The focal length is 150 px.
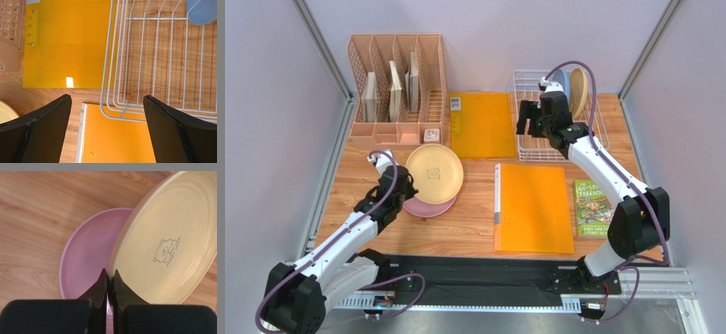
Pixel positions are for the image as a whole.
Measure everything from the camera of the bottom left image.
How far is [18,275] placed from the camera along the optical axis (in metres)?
0.21

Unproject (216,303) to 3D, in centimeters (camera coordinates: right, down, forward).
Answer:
(22.8, 10.7, 30.1)

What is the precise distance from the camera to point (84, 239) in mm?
231

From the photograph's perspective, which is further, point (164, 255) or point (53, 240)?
point (53, 240)

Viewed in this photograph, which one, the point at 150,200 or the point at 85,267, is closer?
the point at 150,200

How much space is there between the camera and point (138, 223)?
0.13 m

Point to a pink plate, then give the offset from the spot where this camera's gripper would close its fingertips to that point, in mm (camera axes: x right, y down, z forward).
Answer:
(87, 256), offset (-35, -15, 82)

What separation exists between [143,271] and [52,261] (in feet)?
0.44

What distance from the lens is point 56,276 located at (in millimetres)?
220

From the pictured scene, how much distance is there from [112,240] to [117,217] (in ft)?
0.13

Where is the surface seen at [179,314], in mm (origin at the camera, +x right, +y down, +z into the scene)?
(16, 14, 32)

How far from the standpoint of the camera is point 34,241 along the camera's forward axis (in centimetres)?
21.4

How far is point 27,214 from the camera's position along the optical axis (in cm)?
21.4

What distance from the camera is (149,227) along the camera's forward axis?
0.14 m

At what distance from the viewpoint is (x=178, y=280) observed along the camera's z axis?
205 mm

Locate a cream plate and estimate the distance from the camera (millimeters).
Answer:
(175, 238), 173 millimeters

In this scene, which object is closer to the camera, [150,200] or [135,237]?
[150,200]

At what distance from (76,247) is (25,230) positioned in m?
0.08

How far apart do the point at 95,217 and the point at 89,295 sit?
0.565 feet
